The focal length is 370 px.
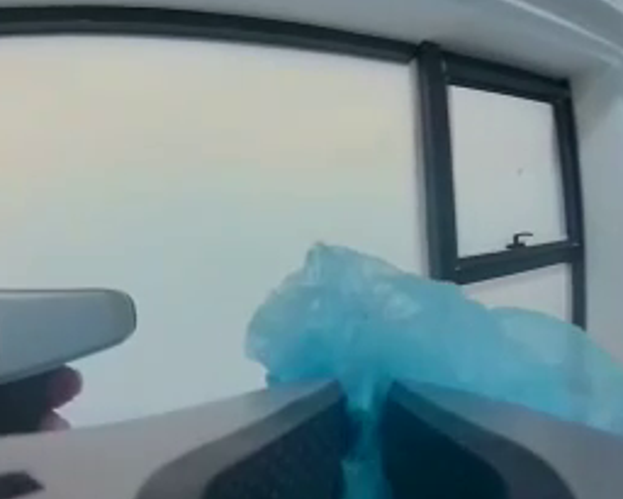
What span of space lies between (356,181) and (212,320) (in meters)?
0.638

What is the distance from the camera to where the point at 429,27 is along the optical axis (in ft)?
3.555

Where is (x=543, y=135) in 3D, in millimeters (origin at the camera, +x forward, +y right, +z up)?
(1487, 1113, 537)

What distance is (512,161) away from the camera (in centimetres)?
142.1

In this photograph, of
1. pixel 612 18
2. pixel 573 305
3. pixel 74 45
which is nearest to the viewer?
pixel 74 45

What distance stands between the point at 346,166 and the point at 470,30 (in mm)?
678

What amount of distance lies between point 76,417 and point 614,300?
2.155 m

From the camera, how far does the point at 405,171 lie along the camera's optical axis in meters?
1.278

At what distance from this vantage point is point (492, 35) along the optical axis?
1097 millimetres

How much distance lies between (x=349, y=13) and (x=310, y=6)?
5.23 inches

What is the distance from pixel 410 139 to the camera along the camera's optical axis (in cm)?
127.7

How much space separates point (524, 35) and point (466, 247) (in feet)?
2.832

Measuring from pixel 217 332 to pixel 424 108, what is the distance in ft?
3.418

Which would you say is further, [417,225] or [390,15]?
[417,225]

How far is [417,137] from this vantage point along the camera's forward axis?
1278 mm

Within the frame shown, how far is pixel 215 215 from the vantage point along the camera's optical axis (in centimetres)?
108.9

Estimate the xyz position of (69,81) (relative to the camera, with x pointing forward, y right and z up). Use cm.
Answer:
(93.0, -72.2, 46.0)

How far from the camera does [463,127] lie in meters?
1.321

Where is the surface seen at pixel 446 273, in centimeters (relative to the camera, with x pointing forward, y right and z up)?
(127.3, 48.4, -9.6)

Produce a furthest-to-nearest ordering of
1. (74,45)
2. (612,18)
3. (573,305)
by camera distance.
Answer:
1. (573,305)
2. (612,18)
3. (74,45)

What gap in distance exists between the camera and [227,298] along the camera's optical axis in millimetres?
1116

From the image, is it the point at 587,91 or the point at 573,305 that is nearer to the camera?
the point at 587,91
